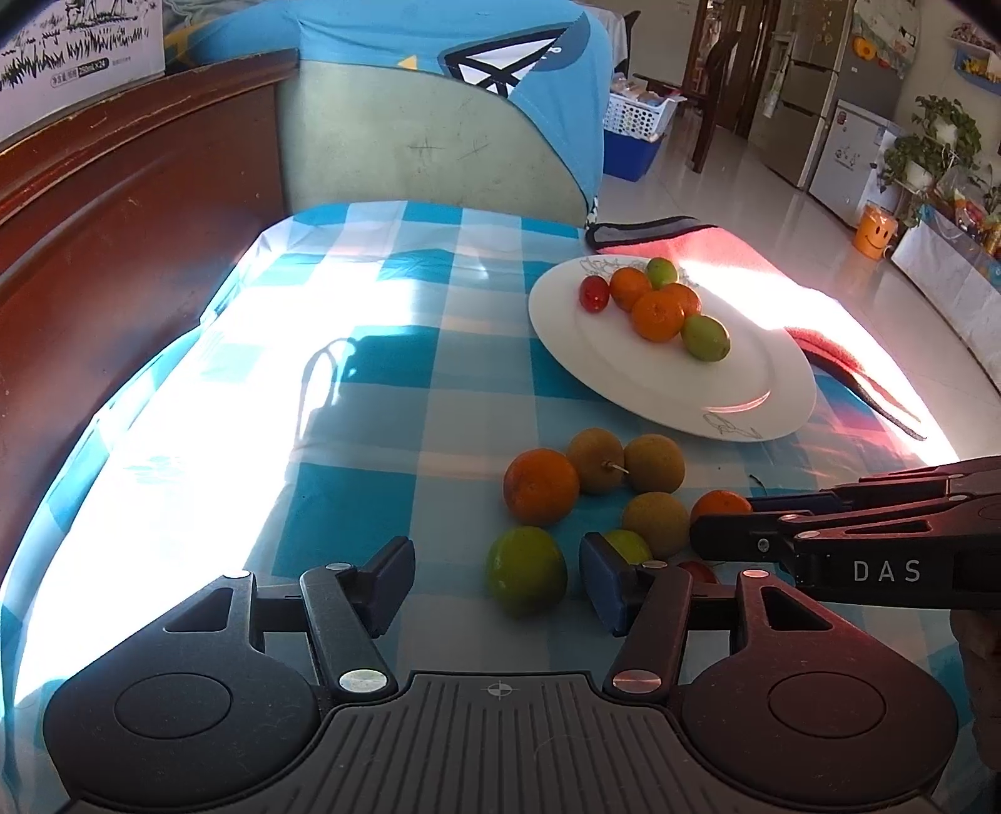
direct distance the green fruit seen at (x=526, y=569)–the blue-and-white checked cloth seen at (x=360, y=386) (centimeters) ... 14
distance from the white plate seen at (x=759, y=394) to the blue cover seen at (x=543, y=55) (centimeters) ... 33
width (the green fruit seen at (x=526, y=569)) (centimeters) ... 3
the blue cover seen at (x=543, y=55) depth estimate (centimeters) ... 31
